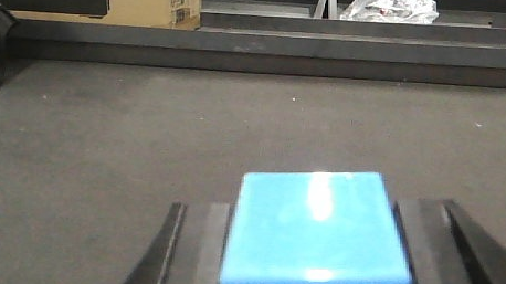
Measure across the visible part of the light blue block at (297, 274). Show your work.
Actual size ≈ 2.9 cm
Edge pixels: (220, 274), (410, 274)
Size in the image = 410 - 220 = 190 px
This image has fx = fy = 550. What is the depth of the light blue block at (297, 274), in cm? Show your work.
Distance = focal length × actual size / size in the image = 550 × 2.9 / 190 = 8.4 cm
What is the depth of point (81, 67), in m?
0.982
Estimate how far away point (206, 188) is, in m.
0.643
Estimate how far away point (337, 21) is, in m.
1.189
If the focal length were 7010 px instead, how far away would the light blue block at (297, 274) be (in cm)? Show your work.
Distance = focal length × actual size / size in the image = 7010 × 2.9 / 190 = 107.0 cm
